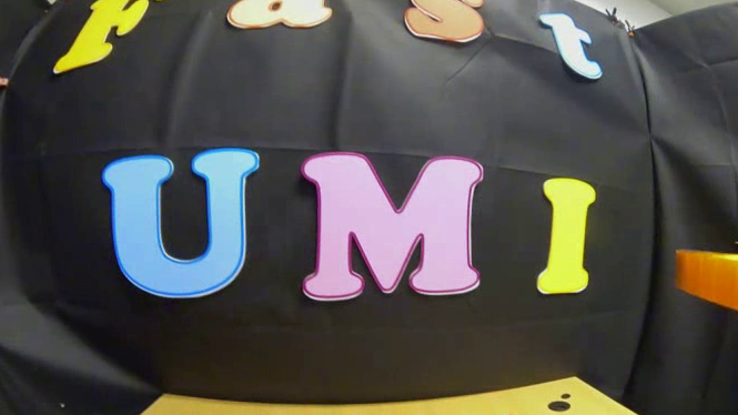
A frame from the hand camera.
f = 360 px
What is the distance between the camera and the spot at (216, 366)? 663 millimeters
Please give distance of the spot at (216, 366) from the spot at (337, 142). 595 millimeters
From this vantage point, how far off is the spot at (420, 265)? 692 millimeters
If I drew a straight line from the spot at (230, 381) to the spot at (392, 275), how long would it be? 453 millimeters
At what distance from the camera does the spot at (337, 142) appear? 711 millimeters
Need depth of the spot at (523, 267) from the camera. 727 millimeters
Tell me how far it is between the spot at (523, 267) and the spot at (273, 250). 529 millimeters
